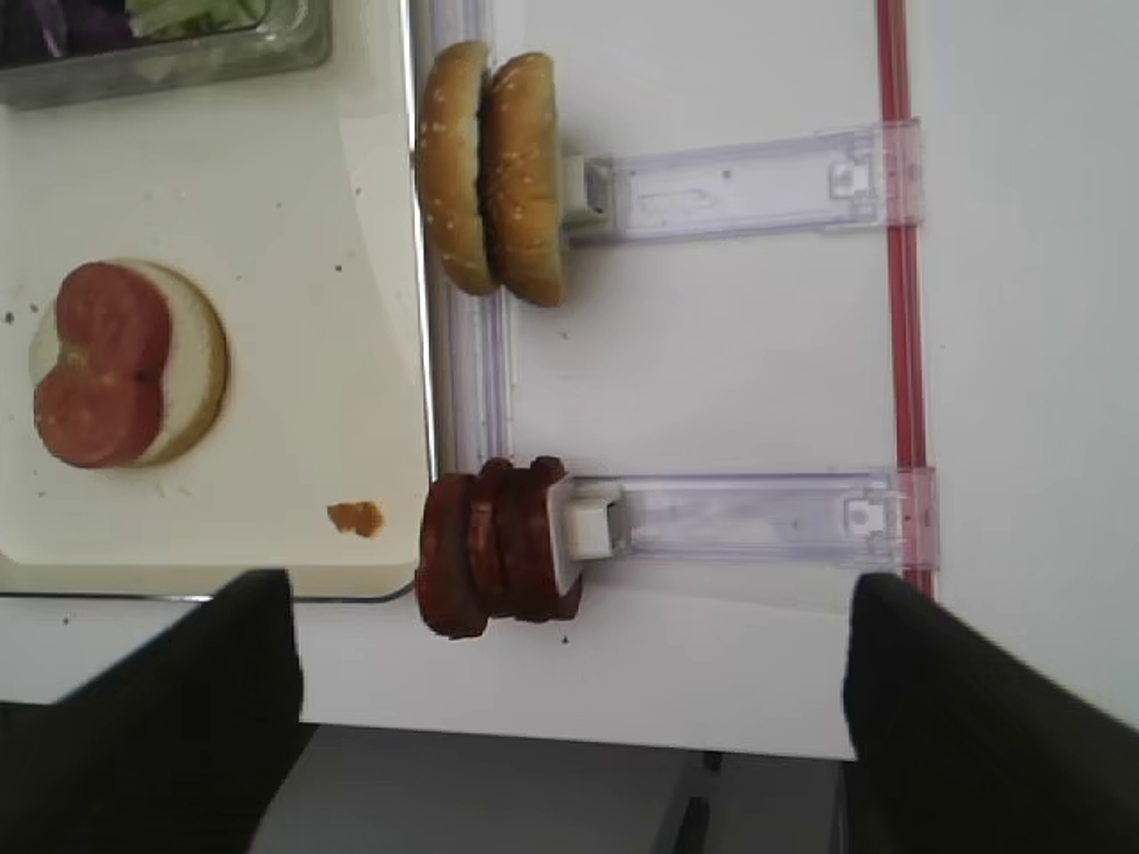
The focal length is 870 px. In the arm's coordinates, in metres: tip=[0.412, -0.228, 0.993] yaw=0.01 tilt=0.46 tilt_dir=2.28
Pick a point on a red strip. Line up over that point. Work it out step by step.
Red strip: pixel (903, 404)
Going straight down, the gripper lands at: (748, 467)
Error right in the image: about 0.056 m
Error up in the image: about 0.025 m
Image right, in the arm's axes = (cos(yaw), sin(yaw)) = (cos(0.01), sin(0.01)) = (1.000, 0.010)
Image up, in the arm's axes = (-sin(yaw), cos(yaw)) = (-0.010, 1.000)
Move = error right * image right + error up * image up = 0.056 * (1.000, 0.010) + 0.025 * (-0.010, 1.000) = (0.056, 0.026) m
New position = tip + move = (0.412, -0.228) + (0.056, 0.026) = (0.468, -0.202) m
Length of the move = sqrt(0.056^2 + 0.026^2) = 0.062 m
Lined up before moving (within 0.02 m)? 0.062 >= 0.02, so no
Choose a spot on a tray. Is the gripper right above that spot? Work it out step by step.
Tray: pixel (267, 185)
Going straight down, the gripper lands at: (748, 467)
Error right in the image: about -0.211 m
Error up in the image: about 0.118 m
Image right, in the arm's axes = (cos(yaw), sin(yaw)) = (cos(0.01), sin(0.01)) = (1.000, 0.010)
Image up, in the arm's axes = (-sin(yaw), cos(yaw)) = (-0.010, 1.000)
Move = error right * image right + error up * image up = -0.211 * (1.000, 0.010) + 0.118 * (-0.010, 1.000) = (-0.212, 0.116) m
New position = tip + move = (0.412, -0.228) + (-0.212, 0.116) = (0.200, -0.112) m
Length of the move = sqrt((-0.212)^2 + 0.116^2) = 0.242 m
Lined up (within 0.02 m)? 0.242 >= 0.02, so no
